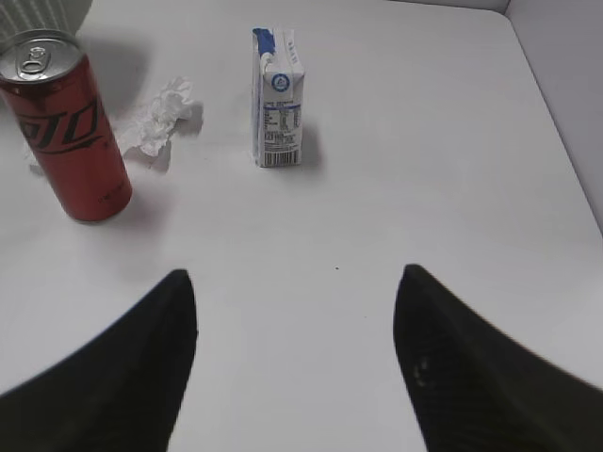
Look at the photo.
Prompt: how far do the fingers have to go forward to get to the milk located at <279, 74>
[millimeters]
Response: Approx. 263 millimeters.

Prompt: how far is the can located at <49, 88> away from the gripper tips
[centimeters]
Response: Approx. 23.5 centimeters.

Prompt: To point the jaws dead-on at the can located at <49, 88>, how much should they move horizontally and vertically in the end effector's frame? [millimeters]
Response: 144 millimeters to the left, then 24 millimeters up.

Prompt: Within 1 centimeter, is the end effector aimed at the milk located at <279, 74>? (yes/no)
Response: No.

